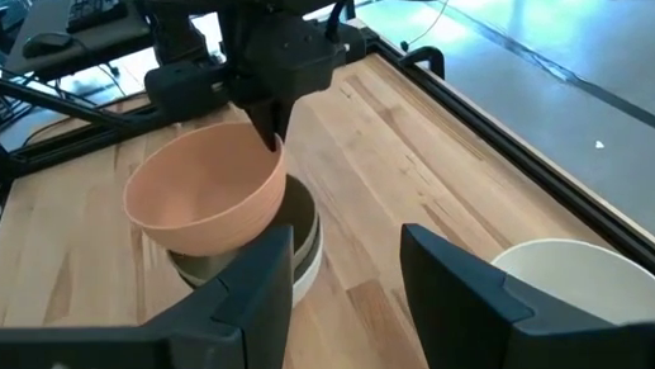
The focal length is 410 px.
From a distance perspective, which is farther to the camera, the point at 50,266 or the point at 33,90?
the point at 33,90

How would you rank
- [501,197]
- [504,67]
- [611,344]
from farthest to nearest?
[504,67] > [501,197] > [611,344]

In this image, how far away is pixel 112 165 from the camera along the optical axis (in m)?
0.703

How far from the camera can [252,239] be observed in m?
0.364

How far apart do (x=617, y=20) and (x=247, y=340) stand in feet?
10.053

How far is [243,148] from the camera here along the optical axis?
42.0 cm

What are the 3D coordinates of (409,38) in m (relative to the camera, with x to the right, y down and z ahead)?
(0.544, -0.965, 2.706)

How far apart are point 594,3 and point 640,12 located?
265mm

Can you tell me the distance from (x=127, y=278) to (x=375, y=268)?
31.5cm

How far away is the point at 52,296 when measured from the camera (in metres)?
0.516

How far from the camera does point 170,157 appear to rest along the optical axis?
0.411 m

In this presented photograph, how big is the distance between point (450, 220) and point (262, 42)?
32.4 cm

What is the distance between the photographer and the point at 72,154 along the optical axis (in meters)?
0.737

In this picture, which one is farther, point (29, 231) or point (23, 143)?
point (23, 143)

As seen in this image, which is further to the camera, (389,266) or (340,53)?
(389,266)

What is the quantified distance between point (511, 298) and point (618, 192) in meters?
1.805

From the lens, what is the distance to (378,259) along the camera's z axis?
484 millimetres

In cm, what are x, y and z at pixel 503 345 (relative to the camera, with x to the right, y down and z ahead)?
(2.6, 2.3, 6.1)

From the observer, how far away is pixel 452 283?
3.00 inches

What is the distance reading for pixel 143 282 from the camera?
0.510m

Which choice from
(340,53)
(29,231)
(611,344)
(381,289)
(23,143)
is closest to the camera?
(611,344)

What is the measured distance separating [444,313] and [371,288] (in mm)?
387

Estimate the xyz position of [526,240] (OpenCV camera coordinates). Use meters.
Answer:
(0.224, 0.062, 0.472)
